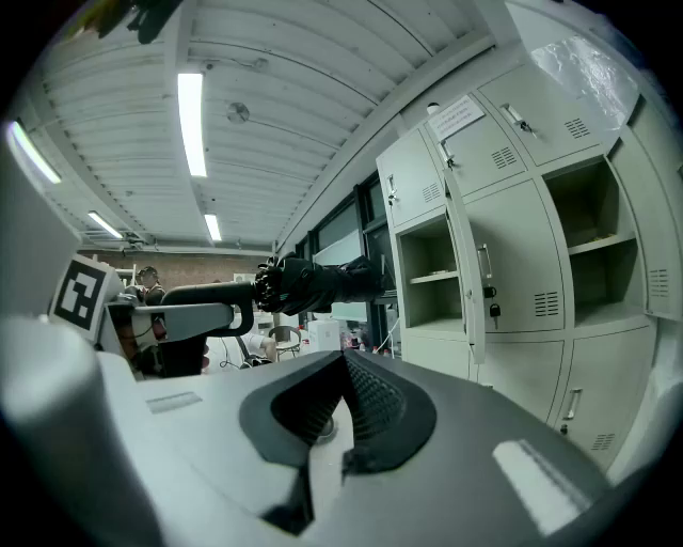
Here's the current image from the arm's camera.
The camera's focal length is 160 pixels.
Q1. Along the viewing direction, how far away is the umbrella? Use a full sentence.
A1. The distance between the lens and the umbrella is 0.22 m.

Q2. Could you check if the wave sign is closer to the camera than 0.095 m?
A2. I can't spot any wave sign.

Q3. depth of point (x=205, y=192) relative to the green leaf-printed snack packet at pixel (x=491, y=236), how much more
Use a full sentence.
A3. The camera can't see the green leaf-printed snack packet from here.

